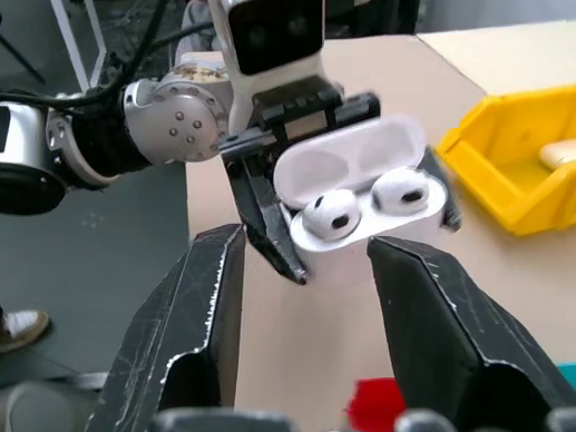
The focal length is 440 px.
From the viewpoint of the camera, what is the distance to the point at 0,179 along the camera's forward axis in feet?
0.911

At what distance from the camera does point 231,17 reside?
0.168 metres

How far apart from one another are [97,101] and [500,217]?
0.308 meters

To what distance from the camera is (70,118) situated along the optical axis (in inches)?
11.27

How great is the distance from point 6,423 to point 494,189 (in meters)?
0.458

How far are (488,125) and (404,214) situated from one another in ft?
1.028

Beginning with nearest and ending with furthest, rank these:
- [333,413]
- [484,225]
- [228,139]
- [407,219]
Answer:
[407,219]
[228,139]
[333,413]
[484,225]

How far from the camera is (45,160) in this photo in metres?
0.291

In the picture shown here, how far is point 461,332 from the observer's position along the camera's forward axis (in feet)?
0.210

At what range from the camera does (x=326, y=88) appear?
19.0 centimetres

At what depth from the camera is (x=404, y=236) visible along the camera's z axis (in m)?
0.143

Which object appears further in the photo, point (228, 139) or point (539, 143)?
point (539, 143)

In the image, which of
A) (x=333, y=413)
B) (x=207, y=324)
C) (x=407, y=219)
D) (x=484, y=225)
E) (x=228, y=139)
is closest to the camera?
(x=207, y=324)

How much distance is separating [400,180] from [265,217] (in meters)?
0.054

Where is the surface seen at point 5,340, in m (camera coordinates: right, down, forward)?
(-0.695, 0.306, 1.051)

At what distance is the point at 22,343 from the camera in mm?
1072

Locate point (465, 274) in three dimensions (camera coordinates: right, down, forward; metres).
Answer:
(0.029, 0.010, 0.074)

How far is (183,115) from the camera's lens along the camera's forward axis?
273mm

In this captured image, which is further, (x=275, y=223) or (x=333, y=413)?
(x=333, y=413)

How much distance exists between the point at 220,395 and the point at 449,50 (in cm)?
74.1

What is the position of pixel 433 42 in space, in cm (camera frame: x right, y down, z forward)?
(23.8, -28.3, 72.0)

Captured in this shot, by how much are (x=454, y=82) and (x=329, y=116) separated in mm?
478

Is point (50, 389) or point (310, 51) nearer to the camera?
point (310, 51)
